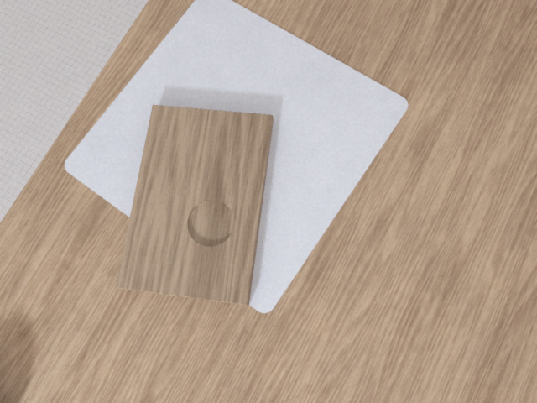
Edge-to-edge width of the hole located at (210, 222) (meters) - 0.047 m
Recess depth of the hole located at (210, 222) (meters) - 0.004 m
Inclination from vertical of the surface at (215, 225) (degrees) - 90°
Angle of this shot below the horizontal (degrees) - 76°
